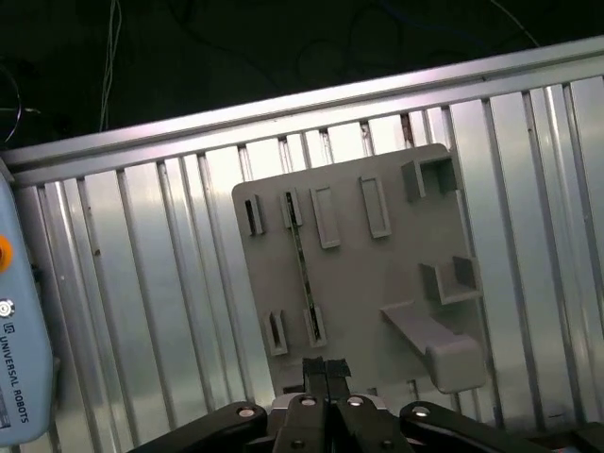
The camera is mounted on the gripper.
Tell which is farther away: the spot at x=103, y=278 or the spot at x=155, y=110.
The spot at x=155, y=110

Is it the spot at x=153, y=35 or the ribbed metal table @ x=171, y=311 that's closer to the camera?
The ribbed metal table @ x=171, y=311

Say how far the ribbed metal table @ x=171, y=311 is from the grey fixture plate @ x=378, y=283.
~20.2 cm

how far is it the spot at x=522, y=168 to the spot at x=103, y=278
~42.1 cm

How far does the camera sit from the spot at x=36, y=202?
~35.7 cm

How far into the scene is the grey fixture plate @ x=378, y=283, counting from the camera?
~35.3 cm

what is distance between the spot at x=46, y=431 and the spot at x=153, y=35
~117.1 cm

